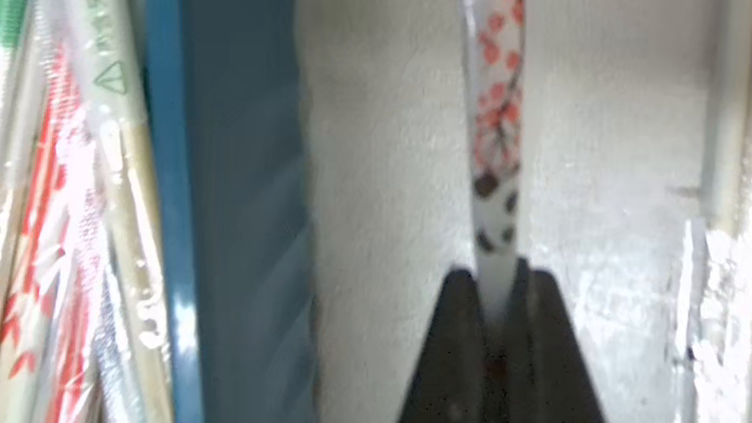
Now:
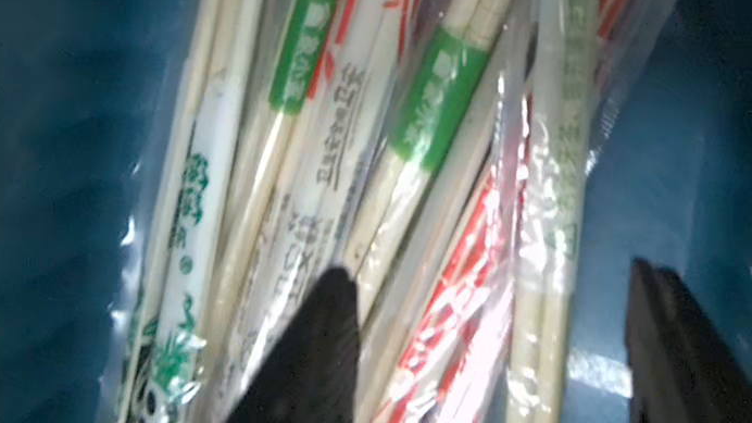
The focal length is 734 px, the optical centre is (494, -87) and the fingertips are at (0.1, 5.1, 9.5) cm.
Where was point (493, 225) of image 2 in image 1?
[69, 82]
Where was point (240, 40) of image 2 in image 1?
out of view
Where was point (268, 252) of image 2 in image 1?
out of view
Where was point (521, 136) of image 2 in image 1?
out of view
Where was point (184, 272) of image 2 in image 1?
out of view
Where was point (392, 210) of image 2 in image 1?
out of view
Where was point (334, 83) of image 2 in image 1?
out of view
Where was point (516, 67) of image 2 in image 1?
out of view
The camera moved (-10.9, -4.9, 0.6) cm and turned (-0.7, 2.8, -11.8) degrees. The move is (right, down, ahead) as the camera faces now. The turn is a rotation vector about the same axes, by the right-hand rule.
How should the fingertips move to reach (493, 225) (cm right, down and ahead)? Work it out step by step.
In image 1: (69, 82)
Lens distortion: small
Corrected for the turn = (69, 82) rotated by (0.7, -2.8, 11.8) degrees = (-5, -19)
Shift in x = -5 - 493 = -498 px
Pixels from centre = -5 - 494 = -499 px
Depth = (focal length * move right - pixels from centre * move ahead) / shift = (734 * (-10.9) - (-499) * 0.6) / (-498) = (-8000.6 - (-299.4)) / (-498) = -7701.2 / (-498) = 15.5 cm
Right of the camera ≈ 0.0 cm
Down from the camera ≈ 6.1 cm
From the fingertips = (right, down, depth) - fingertips = (0.0, 6.1, 15.5) - (0.1, 5.1, 9.5) = (-0.1, 1.0, 6.0) cm
Between the fingers? no
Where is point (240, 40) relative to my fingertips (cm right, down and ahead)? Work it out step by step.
In image 1: out of view, so can't triangulate
Estimated depth ≈ 16.6 cm
Right of the camera ≈ -5.8 cm
Down from the camera ≈ 2.7 cm
From the fingertips = (right, down, depth) - fingertips = (-5.8, 2.7, 16.6) - (0.1, 5.1, 9.5) = (-5.9, -2.4, 7.1) cm
Between the fingers? no
